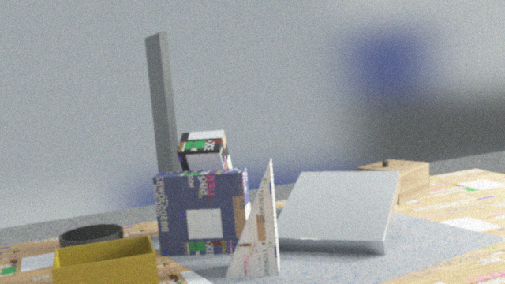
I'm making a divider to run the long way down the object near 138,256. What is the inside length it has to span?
4in

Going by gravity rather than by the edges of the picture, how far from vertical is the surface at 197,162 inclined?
30°

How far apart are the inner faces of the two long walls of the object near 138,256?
3in

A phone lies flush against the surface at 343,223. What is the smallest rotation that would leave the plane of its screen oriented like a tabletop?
19°

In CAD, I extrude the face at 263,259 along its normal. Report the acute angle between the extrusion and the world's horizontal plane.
0°

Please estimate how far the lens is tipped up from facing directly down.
83°

